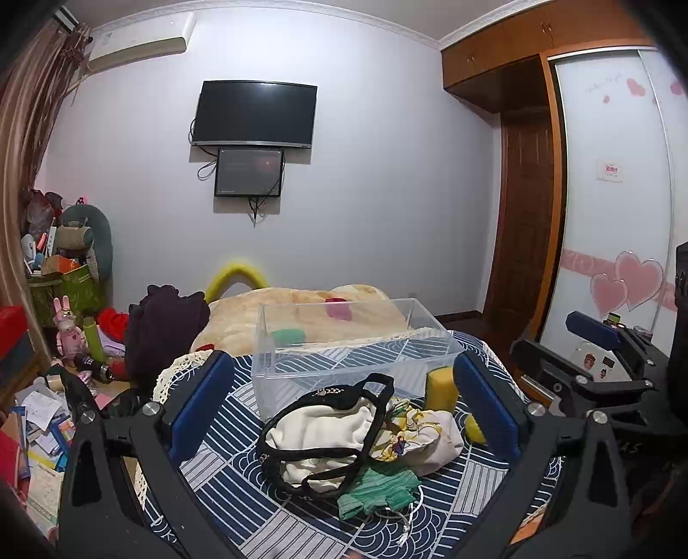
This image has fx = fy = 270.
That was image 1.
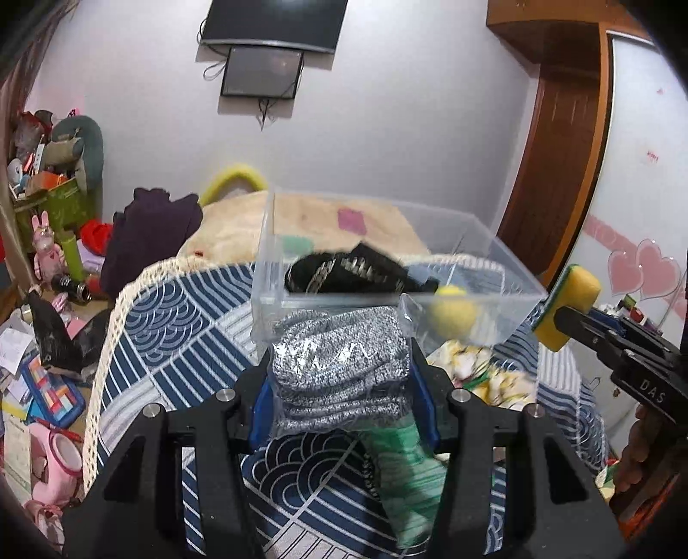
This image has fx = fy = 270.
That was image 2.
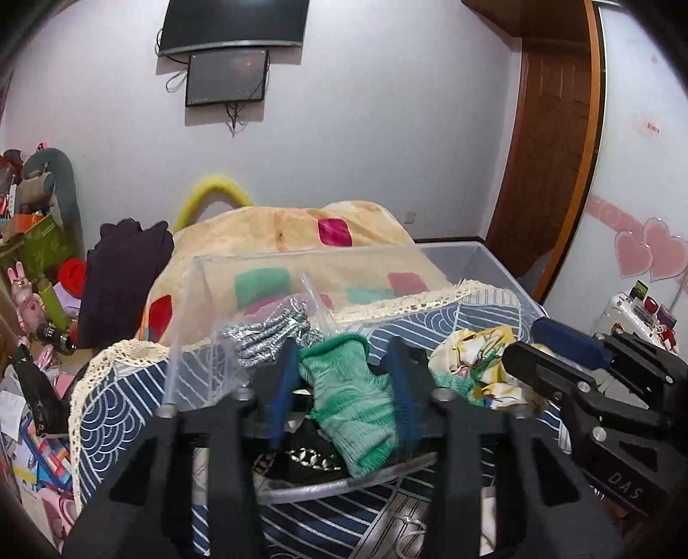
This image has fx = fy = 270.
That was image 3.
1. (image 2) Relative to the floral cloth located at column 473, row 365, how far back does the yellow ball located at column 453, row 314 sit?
Around 0.03 m
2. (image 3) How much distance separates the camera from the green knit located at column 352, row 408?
Around 0.10 m
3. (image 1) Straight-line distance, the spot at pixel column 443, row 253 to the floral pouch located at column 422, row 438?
Around 2.06 m
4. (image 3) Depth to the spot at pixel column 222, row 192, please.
Around 1.25 m
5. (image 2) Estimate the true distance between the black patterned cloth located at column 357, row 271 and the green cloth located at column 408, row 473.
Around 0.13 m
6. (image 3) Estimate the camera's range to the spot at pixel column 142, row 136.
Around 0.91 m
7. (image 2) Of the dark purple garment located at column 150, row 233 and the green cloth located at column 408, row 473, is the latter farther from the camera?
Nope
